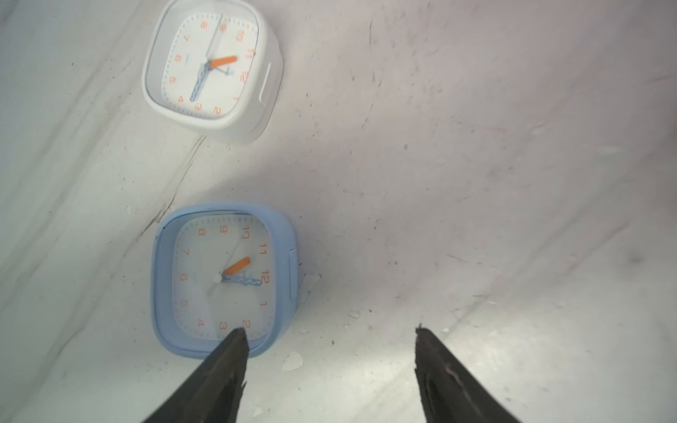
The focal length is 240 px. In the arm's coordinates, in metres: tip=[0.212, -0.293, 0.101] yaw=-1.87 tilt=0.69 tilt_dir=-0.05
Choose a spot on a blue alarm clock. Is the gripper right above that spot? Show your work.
Blue alarm clock: pixel (223, 281)
Going straight down, the gripper lands at: (354, 307)
Gap right in the image ≈ -0.084 m
Gap up in the image ≈ 0.017 m
Image right, in the arm's axes = (cos(yaw), sin(yaw)) = (cos(-1.87), sin(-1.87)) = (-0.295, -0.956)
Image up, in the arm's axes = (-sin(yaw), cos(yaw)) = (0.956, -0.295)
Move = gap right × image right + gap up × image up = -0.084 × (-0.295, -0.956) + 0.017 × (0.956, -0.295) = (0.041, 0.075) m
Goal = tip + move = (0.212, -0.293) + (0.041, 0.075) = (0.253, -0.218) m
Distance to move = √(0.041² + 0.075²) = 0.085 m
Lined up (within 0.02 m)? 0.085 ≥ 0.02, so no
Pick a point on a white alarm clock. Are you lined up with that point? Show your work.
White alarm clock: pixel (211, 65)
Going straight down, the gripper lands at: (354, 307)
Gap right in the image ≈ -0.098 m
Gap up in the image ≈ 0.163 m
Image right, in the arm's axes = (cos(yaw), sin(yaw)) = (cos(-1.87), sin(-1.87)) = (-0.295, -0.956)
Image up, in the arm's axes = (-sin(yaw), cos(yaw)) = (0.956, -0.295)
Move = gap right × image right + gap up × image up = -0.098 × (-0.295, -0.956) + 0.163 × (0.956, -0.295) = (0.185, 0.046) m
Goal = tip + move = (0.212, -0.293) + (0.185, 0.046) = (0.397, -0.247) m
Distance to move = √(0.185² + 0.046²) = 0.191 m
Lined up (within 0.02 m)? 0.191 ≥ 0.02, so no
